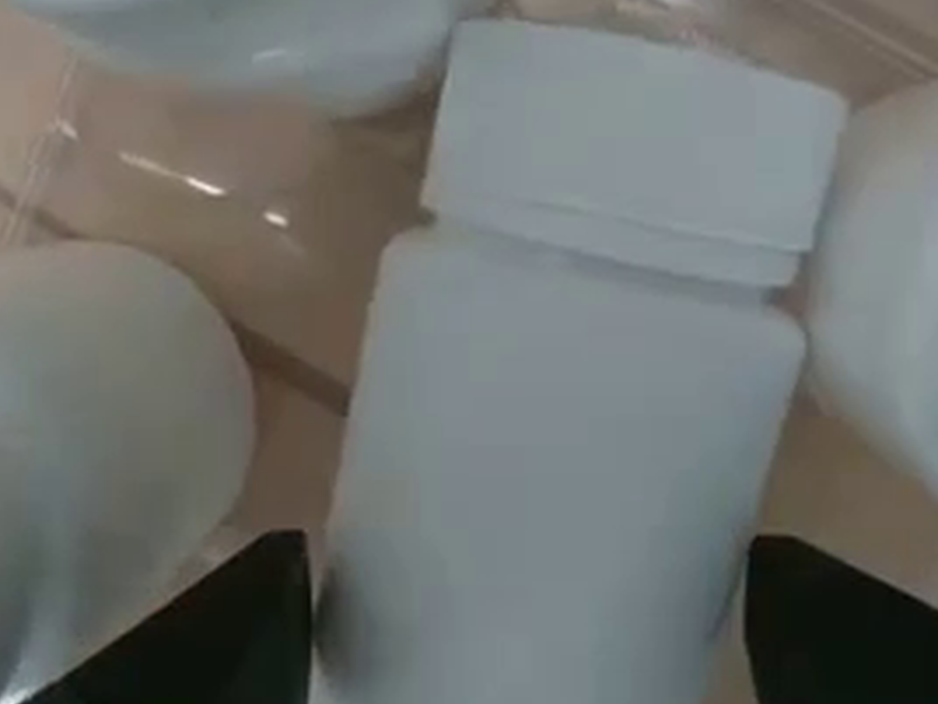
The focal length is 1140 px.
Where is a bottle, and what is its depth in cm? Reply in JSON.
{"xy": [579, 369], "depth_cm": 9.8}
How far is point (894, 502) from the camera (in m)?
0.14
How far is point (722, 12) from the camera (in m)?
0.13
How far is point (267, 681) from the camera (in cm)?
8.7
